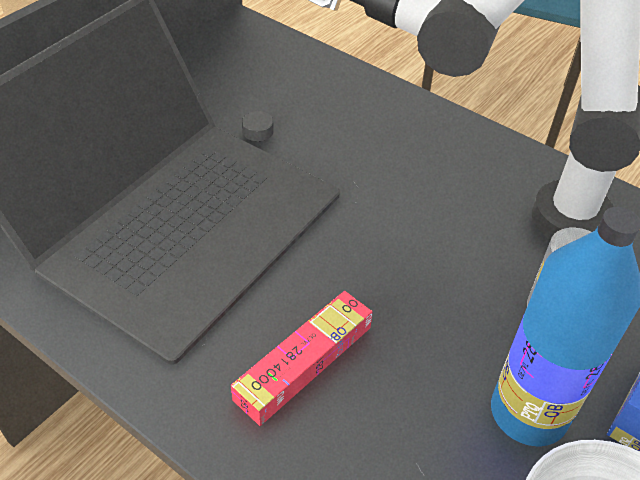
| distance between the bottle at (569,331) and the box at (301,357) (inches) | 11.9 |
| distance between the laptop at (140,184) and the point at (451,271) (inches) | 17.6 |
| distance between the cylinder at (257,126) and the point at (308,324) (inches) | 15.0 |
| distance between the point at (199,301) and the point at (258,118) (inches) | 13.7 |
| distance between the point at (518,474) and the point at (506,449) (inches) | 1.2 |
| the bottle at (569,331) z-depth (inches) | 25.4 |
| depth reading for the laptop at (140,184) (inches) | 40.7 |
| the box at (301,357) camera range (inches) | 32.4 |
